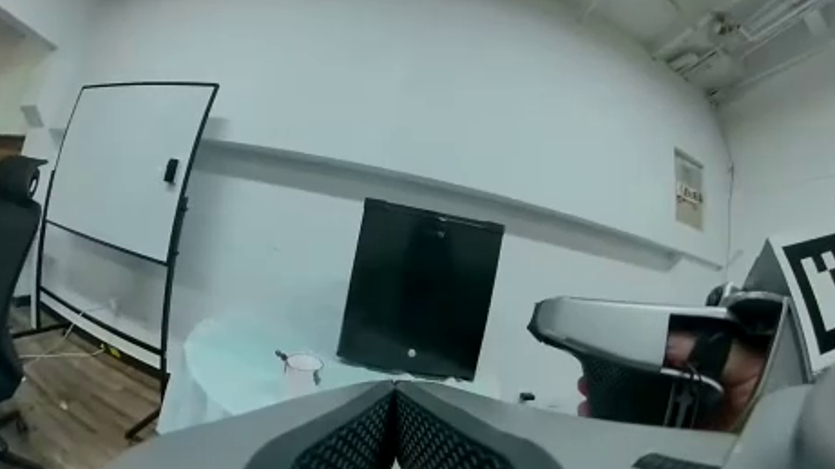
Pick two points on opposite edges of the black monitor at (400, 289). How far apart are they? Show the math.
True span ≈ 39.5 cm
Endpoints: (349, 280), (490, 307)
Apparent span = √((490 − 349)² + (307 − 280)²) = 144 px
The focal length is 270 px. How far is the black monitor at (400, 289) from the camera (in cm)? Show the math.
Distance from the camera = focal length × true span / apparent span = 270 × 39.5 / 144 = 74.1 cm
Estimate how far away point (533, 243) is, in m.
1.41
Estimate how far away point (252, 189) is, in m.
1.34
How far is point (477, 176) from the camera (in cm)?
126.4
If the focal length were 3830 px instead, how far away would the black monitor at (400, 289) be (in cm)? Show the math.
Distance from the camera = focal length × true span / apparent span = 3830 × 39.5 / 144 = 1050.6 cm
